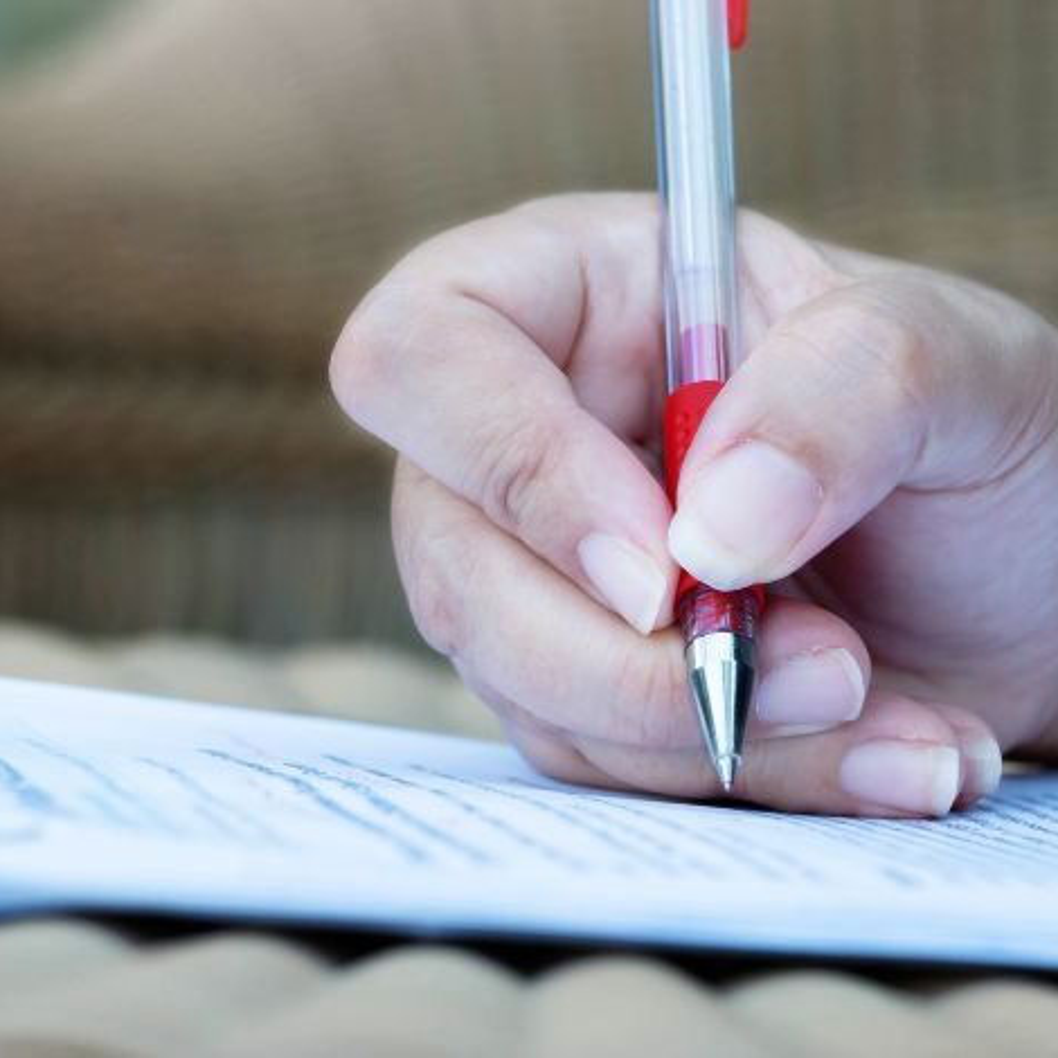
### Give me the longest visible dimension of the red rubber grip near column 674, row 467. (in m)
0.035m

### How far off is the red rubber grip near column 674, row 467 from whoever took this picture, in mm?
413mm

